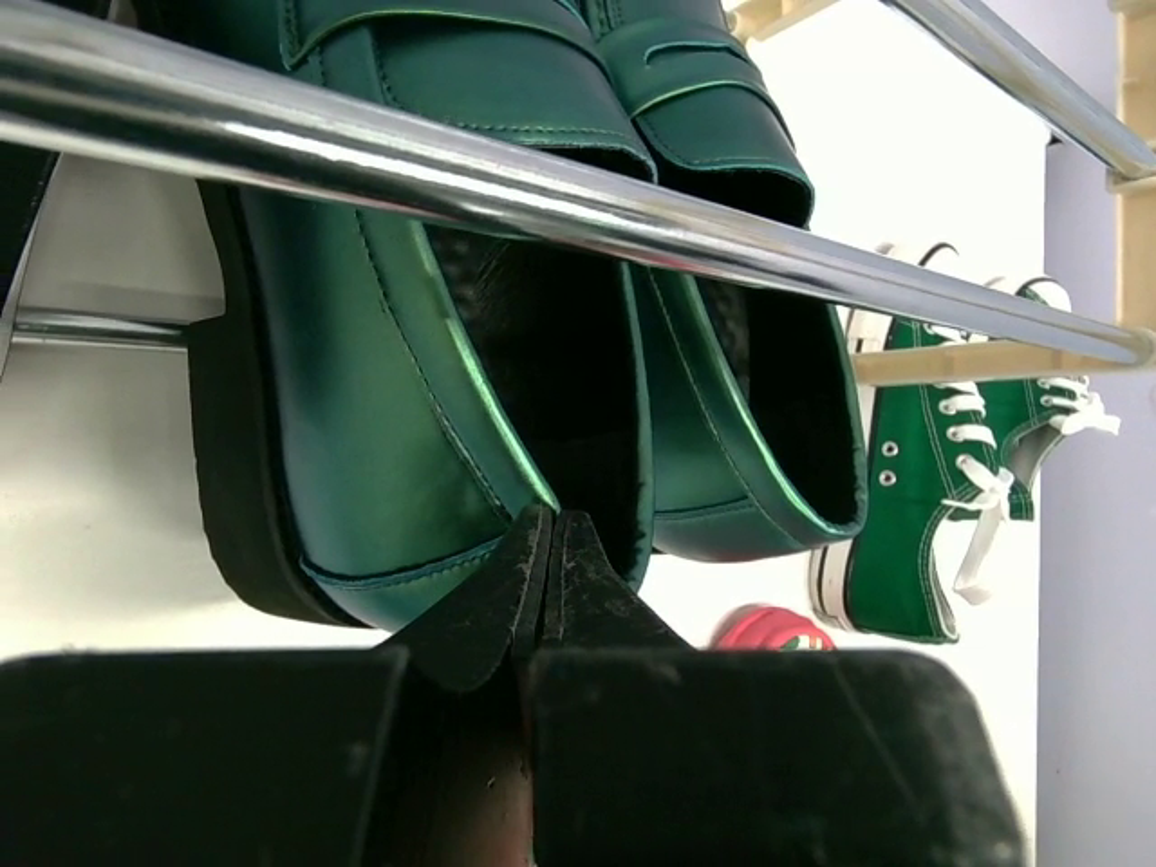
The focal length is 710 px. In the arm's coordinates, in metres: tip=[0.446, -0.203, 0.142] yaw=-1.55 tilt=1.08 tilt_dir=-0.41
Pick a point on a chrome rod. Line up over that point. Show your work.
Chrome rod: pixel (961, 26)
Spot straight below the gripper: (341, 501)
Offset right in the image ≈ 0.056 m
Offset up in the image ≈ 0.098 m
Image right, in the arm's axes = (cos(yaw), sin(yaw)) = (cos(-1.55), sin(-1.55)) = (0.021, -1.000)
Image up, in the arm's axes = (-sin(yaw), cos(yaw)) = (1.000, 0.021)
Move = offset right · image right + offset up · image up = 0.056 · (0.021, -1.000) + 0.098 · (1.000, 0.021) = (0.099, -0.054) m
New position = tip + move = (0.446, -0.203) + (0.099, -0.054) = (0.545, -0.257) m
Length of the move = √(0.099² + (-0.054)²) = 0.113 m
Already lined up (within 0.02 m)? 0.113 ≥ 0.02, so no
